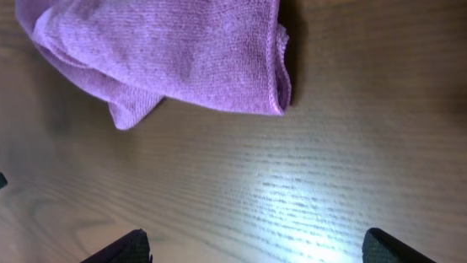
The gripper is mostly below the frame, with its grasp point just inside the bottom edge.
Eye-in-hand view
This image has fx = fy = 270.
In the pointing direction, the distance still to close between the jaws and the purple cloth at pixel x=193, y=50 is 0.101 meters.
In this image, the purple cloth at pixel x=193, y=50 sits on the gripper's left.
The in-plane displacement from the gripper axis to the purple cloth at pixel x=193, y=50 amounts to 0.036 meters to the left and 0.058 meters up.
